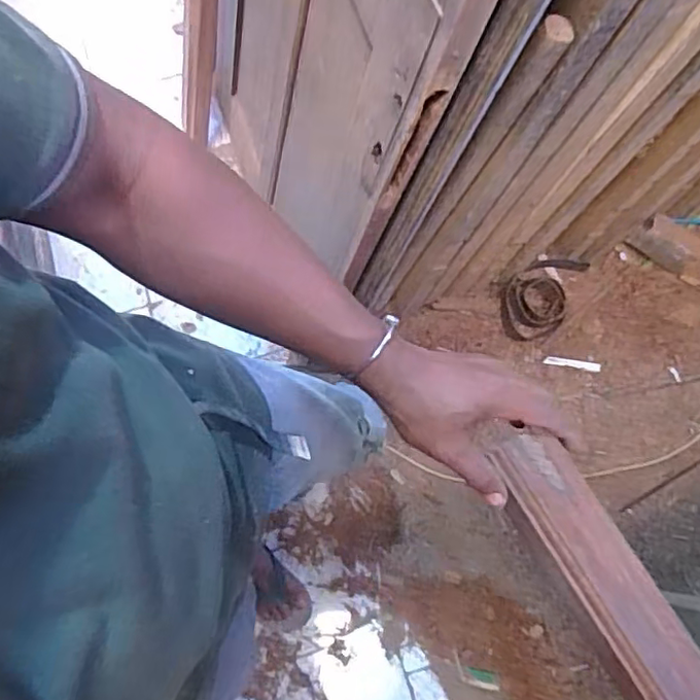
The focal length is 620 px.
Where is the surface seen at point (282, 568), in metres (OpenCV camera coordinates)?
(-0.137, 0.445, 1.263)

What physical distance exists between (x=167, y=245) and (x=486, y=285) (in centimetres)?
108.6

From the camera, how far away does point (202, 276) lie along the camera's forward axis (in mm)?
384

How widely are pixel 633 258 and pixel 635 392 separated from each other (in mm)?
307

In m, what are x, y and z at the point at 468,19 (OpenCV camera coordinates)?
(0.106, -0.296, 0.554)

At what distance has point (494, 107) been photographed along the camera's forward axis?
79.1 cm

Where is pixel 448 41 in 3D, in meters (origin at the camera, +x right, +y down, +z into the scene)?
(0.091, -0.286, 0.576)

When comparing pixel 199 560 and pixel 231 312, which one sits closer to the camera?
pixel 199 560

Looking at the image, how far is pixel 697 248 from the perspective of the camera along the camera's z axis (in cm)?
135.3

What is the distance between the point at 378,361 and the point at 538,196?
0.702 meters

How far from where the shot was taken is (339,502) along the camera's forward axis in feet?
4.339

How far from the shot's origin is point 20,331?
0.791 feet

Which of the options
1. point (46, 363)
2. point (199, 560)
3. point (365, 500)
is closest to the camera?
point (46, 363)

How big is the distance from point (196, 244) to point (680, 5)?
0.621 meters

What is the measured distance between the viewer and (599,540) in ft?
1.427

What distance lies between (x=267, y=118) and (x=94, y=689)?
1.176m

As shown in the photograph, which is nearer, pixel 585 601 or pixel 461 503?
pixel 585 601

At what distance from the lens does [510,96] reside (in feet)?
2.512

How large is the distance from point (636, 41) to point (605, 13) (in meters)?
0.085

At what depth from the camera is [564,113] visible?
808 mm

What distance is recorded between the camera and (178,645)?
0.334 metres

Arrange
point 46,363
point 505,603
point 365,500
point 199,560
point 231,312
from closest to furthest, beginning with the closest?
point 46,363 < point 199,560 < point 231,312 < point 505,603 < point 365,500

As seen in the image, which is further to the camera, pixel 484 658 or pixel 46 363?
pixel 484 658
